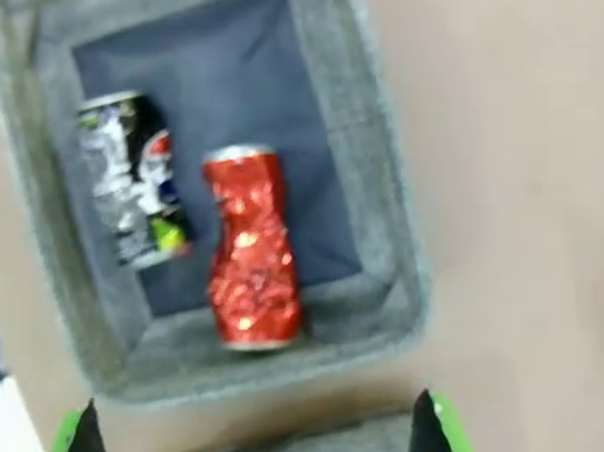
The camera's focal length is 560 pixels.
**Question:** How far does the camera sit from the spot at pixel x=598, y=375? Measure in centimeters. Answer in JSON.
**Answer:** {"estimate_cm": 40.5}

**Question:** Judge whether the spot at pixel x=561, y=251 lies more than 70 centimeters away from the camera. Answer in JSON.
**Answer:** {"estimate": false}

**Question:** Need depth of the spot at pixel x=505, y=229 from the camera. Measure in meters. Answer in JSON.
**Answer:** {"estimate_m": 0.395}

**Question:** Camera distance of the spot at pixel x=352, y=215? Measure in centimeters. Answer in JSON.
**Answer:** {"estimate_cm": 38.6}

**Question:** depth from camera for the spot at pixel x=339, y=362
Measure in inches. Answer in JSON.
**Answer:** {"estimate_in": 12.8}

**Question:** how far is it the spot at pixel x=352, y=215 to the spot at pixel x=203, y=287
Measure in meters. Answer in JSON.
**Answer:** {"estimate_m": 0.114}

